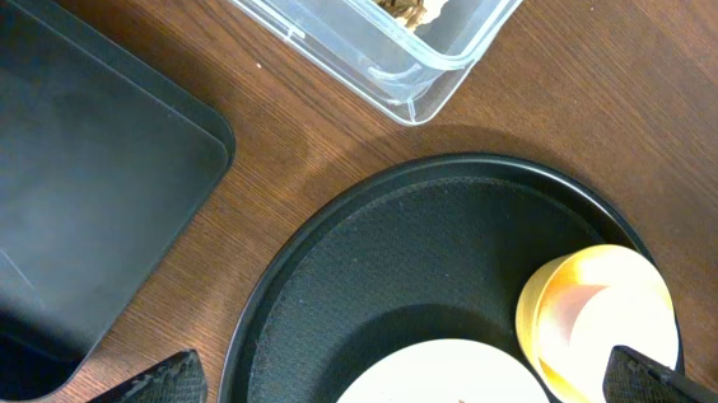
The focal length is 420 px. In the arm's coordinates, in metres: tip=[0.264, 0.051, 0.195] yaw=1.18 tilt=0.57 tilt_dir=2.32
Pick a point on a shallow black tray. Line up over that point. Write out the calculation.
Shallow black tray: pixel (117, 148)
Going straight down, the gripper lands at: (332, 288)
Error right in the picture: about -0.137 m
Error up in the picture: about 0.091 m
Picture right, in the arm's axes = (cos(yaw), sin(yaw)) = (cos(1.18), sin(1.18)) = (0.381, 0.925)
Picture up, in the arm's axes = (-sin(yaw), cos(yaw)) = (-0.925, 0.381)
Move = error right * picture right + error up * picture up = -0.137 * (0.381, 0.925) + 0.091 * (-0.925, 0.381) = (-0.136, -0.092) m
New position = tip + move = (0.264, 0.051) + (-0.136, -0.092) = (0.128, -0.041) m
Distance to move = sqrt((-0.136)^2 + (-0.092)^2) = 0.164 m
Lined up before moving (within 0.02 m)? 0.164 >= 0.02, so no
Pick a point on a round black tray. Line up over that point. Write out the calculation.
Round black tray: pixel (402, 268)
Going straight down, the gripper lands at: (332, 288)
Error right in the picture: about 0.052 m
Error up in the picture: about 0.014 m
Picture right, in the arm's axes = (cos(yaw), sin(yaw)) = (cos(1.18), sin(1.18)) = (0.381, 0.925)
Picture up, in the arm's axes = (-sin(yaw), cos(yaw)) = (-0.925, 0.381)
Move = error right * picture right + error up * picture up = 0.052 * (0.381, 0.925) + 0.014 * (-0.925, 0.381) = (0.007, 0.053) m
New position = tip + move = (0.264, 0.051) + (0.007, 0.053) = (0.271, 0.104) m
Distance to move = sqrt(0.007^2 + 0.053^2) = 0.053 m
Lined up before moving (within 0.02 m)? 0.053 >= 0.02, so no
